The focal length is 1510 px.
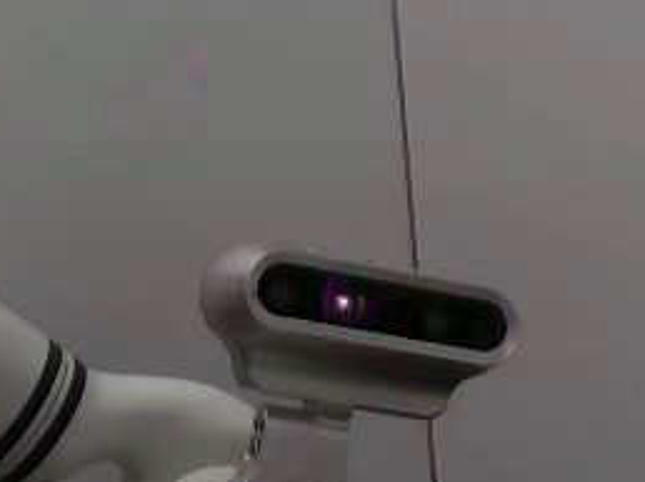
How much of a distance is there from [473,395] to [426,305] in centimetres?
28.4

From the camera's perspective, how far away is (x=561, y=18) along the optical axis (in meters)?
0.825

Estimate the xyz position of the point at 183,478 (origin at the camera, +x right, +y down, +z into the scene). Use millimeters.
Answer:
(-49, 83, 537)

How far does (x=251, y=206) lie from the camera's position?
78.6 cm

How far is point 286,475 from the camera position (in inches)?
20.40

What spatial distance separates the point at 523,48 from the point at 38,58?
260 mm

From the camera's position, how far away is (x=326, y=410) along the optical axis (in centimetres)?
54.3

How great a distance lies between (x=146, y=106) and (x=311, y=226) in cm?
10.7

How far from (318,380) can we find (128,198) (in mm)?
266

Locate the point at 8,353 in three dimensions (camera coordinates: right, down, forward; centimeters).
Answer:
(-10.7, 3.9, 51.5)

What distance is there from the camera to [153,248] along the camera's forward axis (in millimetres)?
774

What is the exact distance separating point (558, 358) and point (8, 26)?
13.40 inches

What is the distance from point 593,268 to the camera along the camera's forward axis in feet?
2.731

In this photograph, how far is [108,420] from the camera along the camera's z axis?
534mm

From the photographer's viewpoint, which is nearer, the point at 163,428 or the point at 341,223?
the point at 163,428

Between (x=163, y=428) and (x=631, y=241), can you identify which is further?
(x=631, y=241)

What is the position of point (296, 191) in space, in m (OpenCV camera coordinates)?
(-0.014, -0.026, 0.791)

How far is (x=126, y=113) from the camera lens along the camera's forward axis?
0.770 m

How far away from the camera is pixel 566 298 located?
0.829 meters

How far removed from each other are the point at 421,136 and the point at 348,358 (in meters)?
0.296
